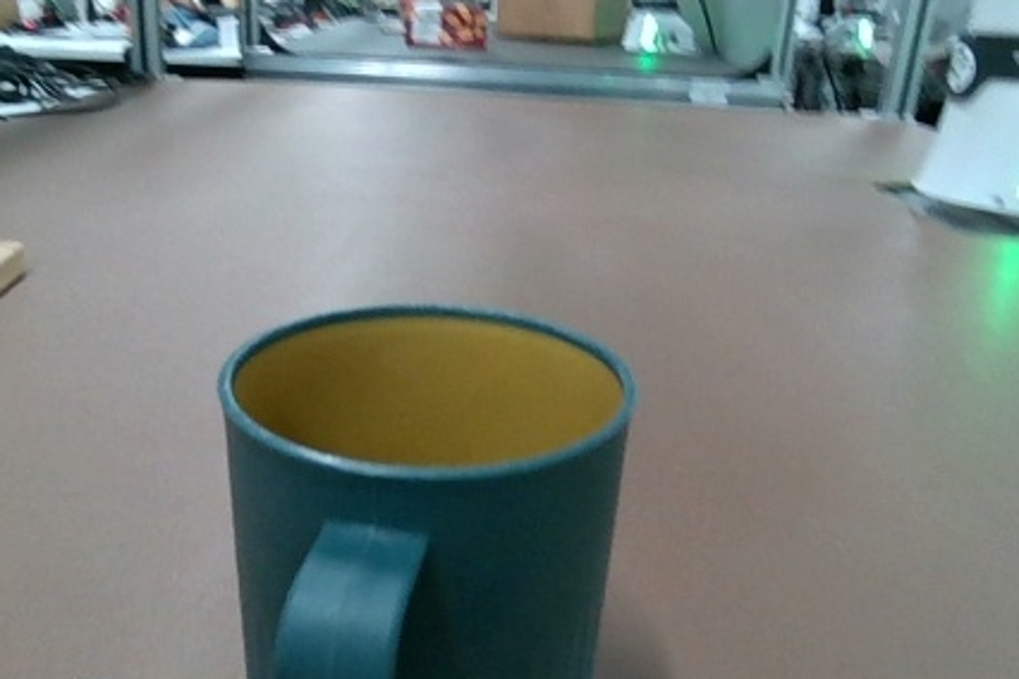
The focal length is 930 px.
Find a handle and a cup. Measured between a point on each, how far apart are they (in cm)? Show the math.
Handle: pixel (348, 598), depth: about 13.7 cm
Cup: pixel (481, 474), depth: about 14.9 cm
Gap across the image: about 2.6 cm
Depth gap = 14.9 - 13.7 = 1.2 cm
Total distance = sqrt(gap across the image^2 + depth gap^2) = sqrt(2.6^2 + 1.2^2) = 2.9 cm
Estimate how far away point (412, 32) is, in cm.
245.5
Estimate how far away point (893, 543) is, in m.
0.306
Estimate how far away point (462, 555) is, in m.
0.153
